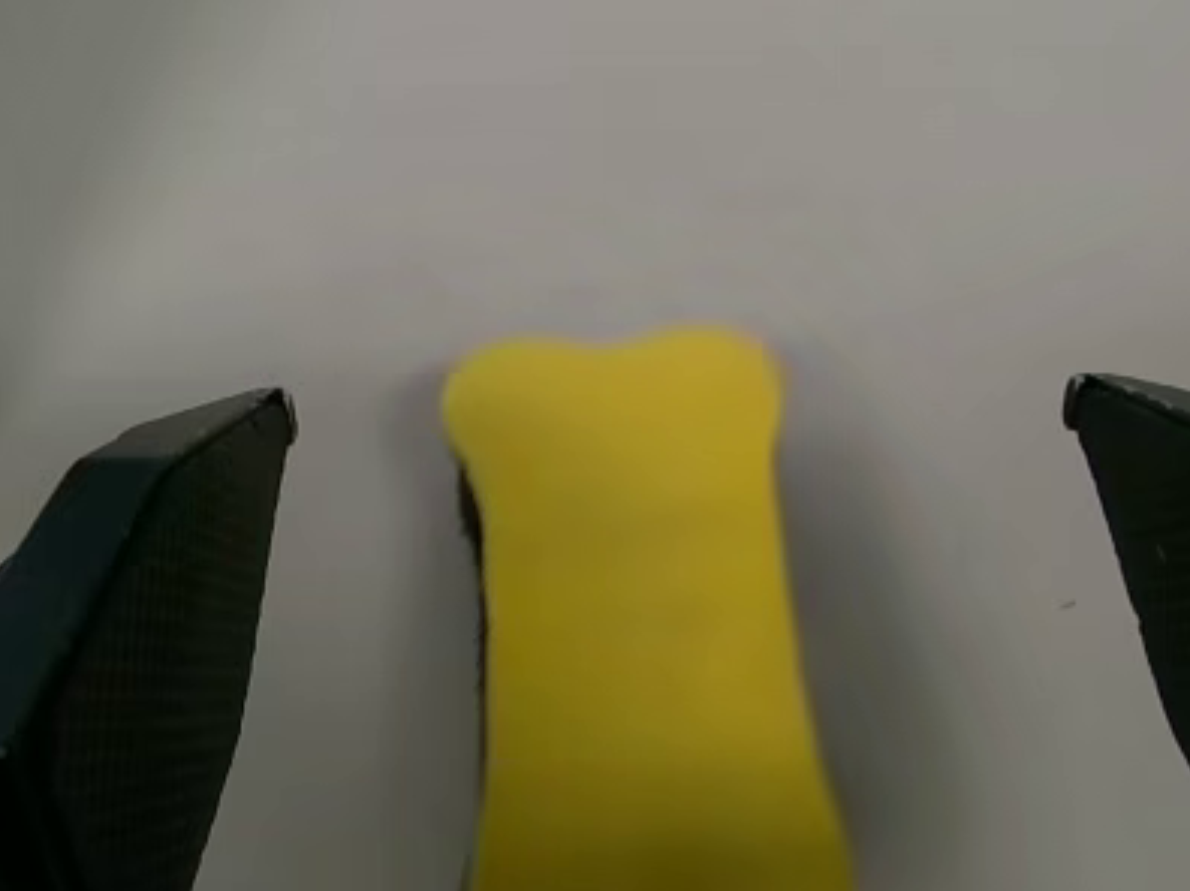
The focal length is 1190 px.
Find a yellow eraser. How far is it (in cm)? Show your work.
Location: (661, 865)
Endpoints: (486, 689), (796, 667)
Apparent size = √((796 - 486)² + (689 - 667)²) = 311 px
Real size ≈ 3.1 cm
Depth = focal length · real size / apparent size = 1190 · 3.1 / 311 = 11.9 cm
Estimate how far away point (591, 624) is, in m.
0.12
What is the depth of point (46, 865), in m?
0.06
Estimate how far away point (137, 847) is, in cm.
6.9
